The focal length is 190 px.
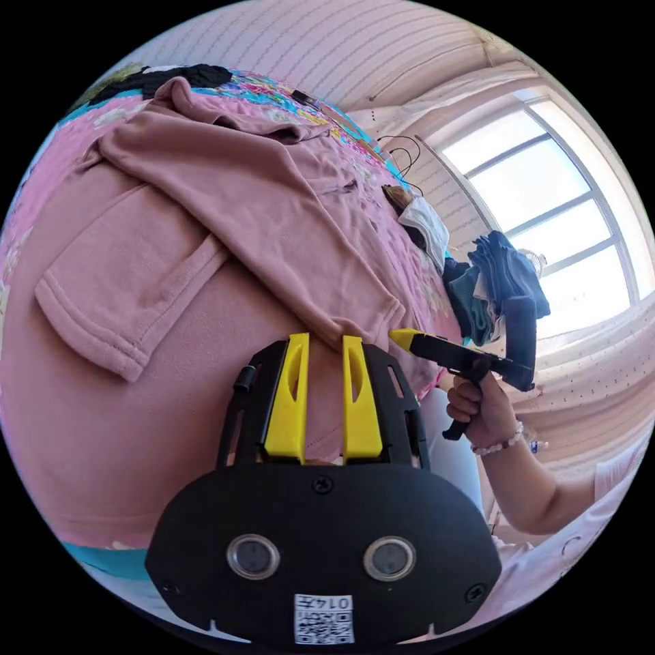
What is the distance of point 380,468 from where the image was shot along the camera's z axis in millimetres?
49

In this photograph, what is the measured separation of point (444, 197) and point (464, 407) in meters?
1.622

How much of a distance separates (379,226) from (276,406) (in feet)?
1.249

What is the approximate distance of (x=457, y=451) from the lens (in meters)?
0.268

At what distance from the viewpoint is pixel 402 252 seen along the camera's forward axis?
366 mm

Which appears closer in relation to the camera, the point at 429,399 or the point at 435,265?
the point at 429,399

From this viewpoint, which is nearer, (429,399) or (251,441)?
(251,441)

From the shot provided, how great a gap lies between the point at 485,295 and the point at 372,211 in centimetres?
38.4

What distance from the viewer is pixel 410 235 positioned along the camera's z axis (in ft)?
1.547

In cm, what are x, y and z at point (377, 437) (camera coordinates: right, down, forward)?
(1.8, 3.8, 6.5)

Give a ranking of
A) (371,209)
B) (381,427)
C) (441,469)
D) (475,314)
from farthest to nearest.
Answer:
(475,314) → (371,209) → (441,469) → (381,427)

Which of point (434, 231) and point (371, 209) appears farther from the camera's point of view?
point (434, 231)

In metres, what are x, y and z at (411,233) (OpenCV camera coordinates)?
(0.230, -0.286, 0.468)

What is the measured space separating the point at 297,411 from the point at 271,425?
1.2cm

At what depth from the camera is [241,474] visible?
0.152 ft

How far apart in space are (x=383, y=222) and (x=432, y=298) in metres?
0.208

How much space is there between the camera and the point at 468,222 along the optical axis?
3.385 feet

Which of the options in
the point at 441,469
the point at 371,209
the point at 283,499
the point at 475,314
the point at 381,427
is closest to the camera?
the point at 283,499

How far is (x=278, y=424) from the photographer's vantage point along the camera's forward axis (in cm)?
6.9

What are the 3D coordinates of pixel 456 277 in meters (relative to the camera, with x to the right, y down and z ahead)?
(0.403, -0.183, 0.513)

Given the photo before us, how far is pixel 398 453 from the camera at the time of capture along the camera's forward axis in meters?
0.059

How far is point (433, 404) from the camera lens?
0.352m

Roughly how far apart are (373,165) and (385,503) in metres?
0.879
